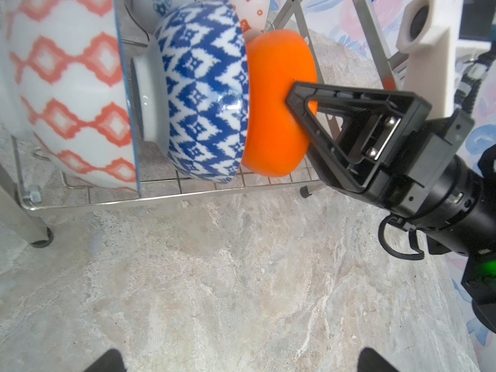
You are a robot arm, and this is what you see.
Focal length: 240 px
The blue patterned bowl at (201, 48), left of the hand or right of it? Left
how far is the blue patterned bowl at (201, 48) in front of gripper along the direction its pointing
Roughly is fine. 9 centimetres
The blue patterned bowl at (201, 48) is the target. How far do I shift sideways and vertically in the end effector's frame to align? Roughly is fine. Left 2 centimetres, up 11 centimetres
